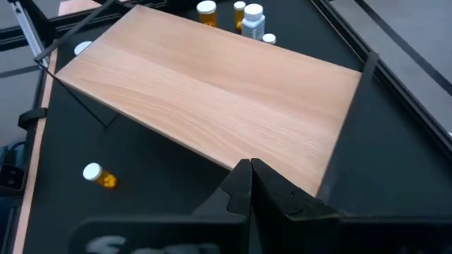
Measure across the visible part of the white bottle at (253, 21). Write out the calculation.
Physical size ~ 4.9 cm
Opposite edges: (242, 20), (264, 22)
Size in pixels = sqrt((264 - 242)**2 + (22 - 20)**2) = 22 px
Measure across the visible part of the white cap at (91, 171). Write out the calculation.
Physical size ~ 2.8 cm
Opposite edges: (83, 171), (101, 171)
Size in pixels = 101 - 83 = 18 px
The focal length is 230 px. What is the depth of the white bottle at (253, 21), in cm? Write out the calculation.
Distance from the camera = focal length * physical size / size in pixels = 230 * 4.9 / 22 = 51.2 cm
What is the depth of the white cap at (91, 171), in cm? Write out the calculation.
Distance from the camera = focal length * physical size / size in pixels = 230 * 2.8 / 18 = 35.8 cm
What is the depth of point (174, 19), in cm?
38.9
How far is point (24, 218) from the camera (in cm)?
38.4
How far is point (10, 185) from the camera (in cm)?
38.5
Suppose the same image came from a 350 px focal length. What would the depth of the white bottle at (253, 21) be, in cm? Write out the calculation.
Distance from the camera = focal length * physical size / size in pixels = 350 * 4.9 / 22 = 78.0 cm
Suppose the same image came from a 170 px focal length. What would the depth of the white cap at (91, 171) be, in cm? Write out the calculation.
Distance from the camera = focal length * physical size / size in pixels = 170 * 2.8 / 18 = 26.4 cm
